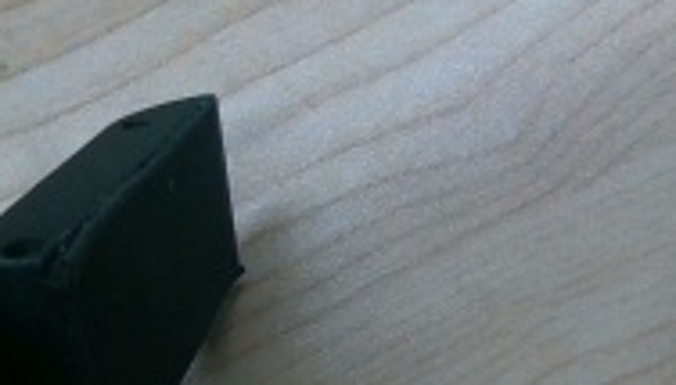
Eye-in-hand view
depth reading for the spot at (235, 300) - 10.5 cm
estimated depth of the spot at (602, 77) - 10.9 cm
measured depth of the spot at (483, 365) - 9.7 cm
sensor-to-spot at (551, 1) distance - 11.5 cm
the spot at (235, 300) → the spot at (602, 77) length - 6.0 cm
depth of the spot at (505, 142) - 10.8 cm
the spot at (605, 203) depth - 10.2 cm
range to the spot at (267, 66) - 11.9 cm
